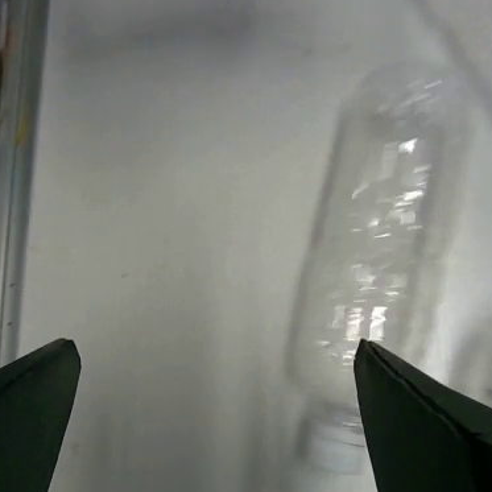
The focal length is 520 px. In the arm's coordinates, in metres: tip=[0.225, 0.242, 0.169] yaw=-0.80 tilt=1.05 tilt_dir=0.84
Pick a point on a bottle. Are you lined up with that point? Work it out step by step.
Bottle: at (383, 228)
Spot straight below the gripper: (256, 366)
Error right in the picture ≈ 0.074 m
Error up in the picture ≈ 0.080 m
Picture right, in the arm's axes = (cos(yaw), sin(yaw)) = (cos(-0.80), sin(-0.80)) = (0.697, -0.717)
Picture up, in the arm's axes = (-sin(yaw), cos(yaw)) = (0.717, 0.697)
Move = error right · picture right + error up · picture up = 0.074 · (0.697, -0.717) + 0.080 · (0.717, 0.697) = (0.109, 0.003) m
Goal = tip + move = (0.225, 0.242) + (0.109, 0.003) = (0.334, 0.245) m
Length of the move = √(0.109² + 0.003²) = 0.109 m
Lined up (within 0.02 m)? 0.109 ≥ 0.02, so no
